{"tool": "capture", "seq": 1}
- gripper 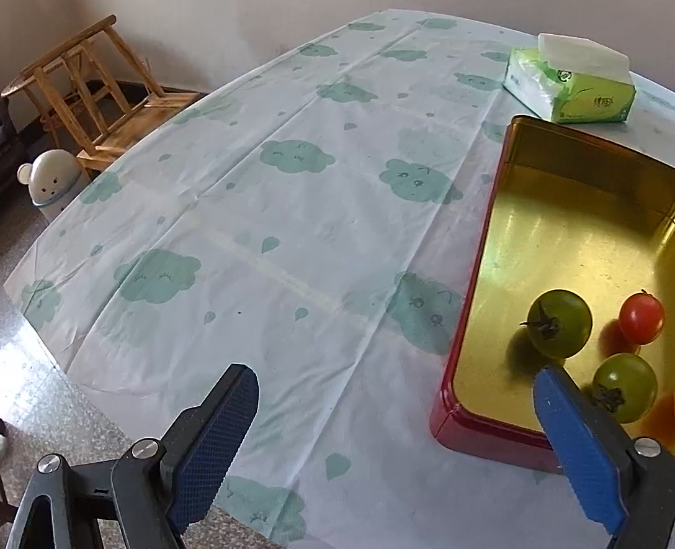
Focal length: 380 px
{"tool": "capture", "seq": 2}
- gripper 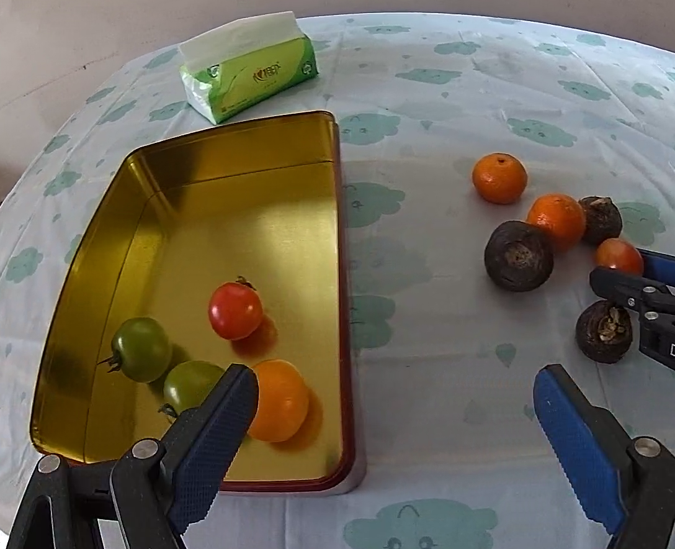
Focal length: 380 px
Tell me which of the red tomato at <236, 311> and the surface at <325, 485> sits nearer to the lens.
surface at <325, 485>
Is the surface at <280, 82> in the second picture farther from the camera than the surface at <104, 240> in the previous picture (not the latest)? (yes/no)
Yes.
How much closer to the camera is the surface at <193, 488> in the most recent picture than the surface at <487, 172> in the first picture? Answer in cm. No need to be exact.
21
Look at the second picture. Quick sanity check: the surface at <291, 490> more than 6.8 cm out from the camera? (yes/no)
Yes.
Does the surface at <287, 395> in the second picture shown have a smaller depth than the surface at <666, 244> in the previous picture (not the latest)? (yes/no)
Yes.
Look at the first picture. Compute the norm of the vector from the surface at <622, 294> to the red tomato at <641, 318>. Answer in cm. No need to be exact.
4
